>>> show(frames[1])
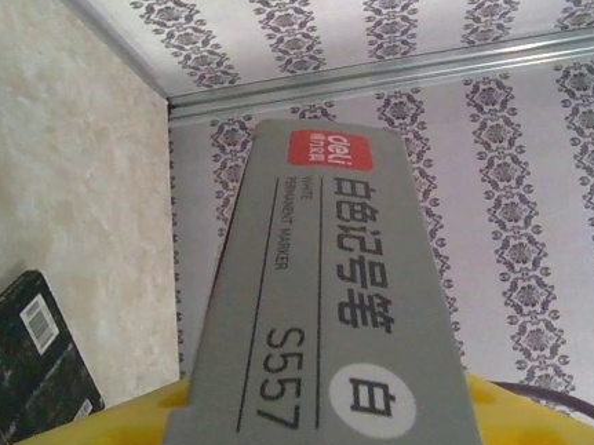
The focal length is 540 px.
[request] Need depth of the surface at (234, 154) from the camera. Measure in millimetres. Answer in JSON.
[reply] {"answer_mm": 855}
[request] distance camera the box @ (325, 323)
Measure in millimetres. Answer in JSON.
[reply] {"answer_mm": 72}
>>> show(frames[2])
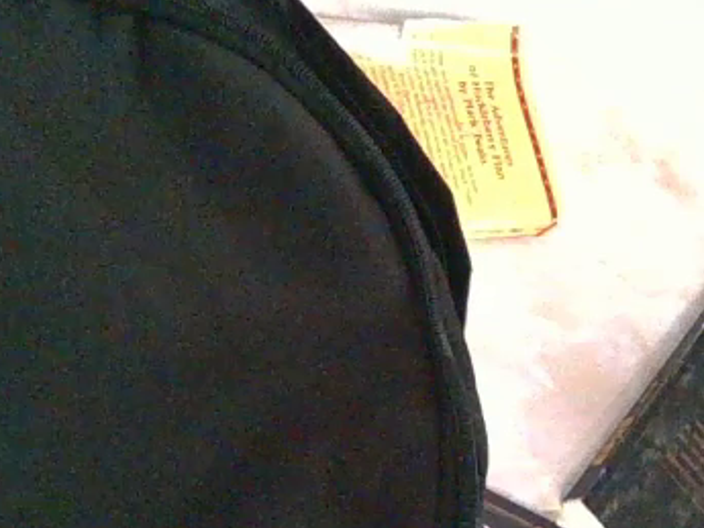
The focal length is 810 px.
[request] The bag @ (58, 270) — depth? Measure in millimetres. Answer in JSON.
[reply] {"answer_mm": 234}
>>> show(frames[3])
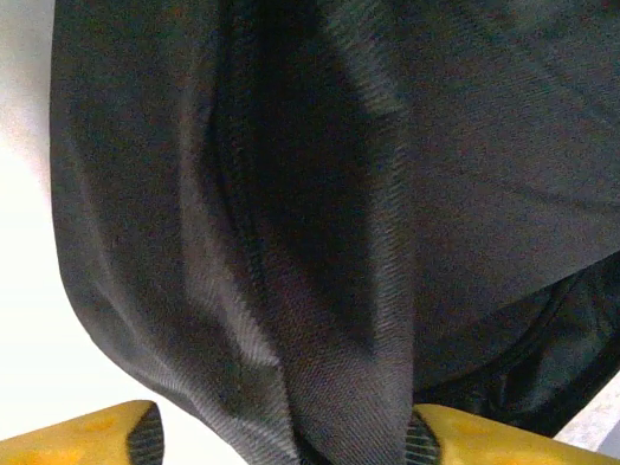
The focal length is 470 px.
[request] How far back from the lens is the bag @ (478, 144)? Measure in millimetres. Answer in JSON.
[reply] {"answer_mm": 167}
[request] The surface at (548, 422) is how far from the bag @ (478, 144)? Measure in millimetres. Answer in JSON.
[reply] {"answer_mm": 164}
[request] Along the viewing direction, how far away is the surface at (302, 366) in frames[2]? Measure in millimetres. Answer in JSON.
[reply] {"answer_mm": 236}
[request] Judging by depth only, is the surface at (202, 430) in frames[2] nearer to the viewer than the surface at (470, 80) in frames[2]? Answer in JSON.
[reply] {"answer": true}
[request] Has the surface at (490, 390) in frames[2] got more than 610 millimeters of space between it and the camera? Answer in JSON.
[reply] {"answer": false}
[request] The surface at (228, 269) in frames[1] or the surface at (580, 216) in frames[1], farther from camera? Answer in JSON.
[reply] {"answer": "surface at (580, 216) in frames[1]"}
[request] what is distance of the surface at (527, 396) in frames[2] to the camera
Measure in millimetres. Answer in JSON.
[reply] {"answer_mm": 375}
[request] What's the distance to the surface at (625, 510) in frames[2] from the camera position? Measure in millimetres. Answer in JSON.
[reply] {"answer_mm": 355}
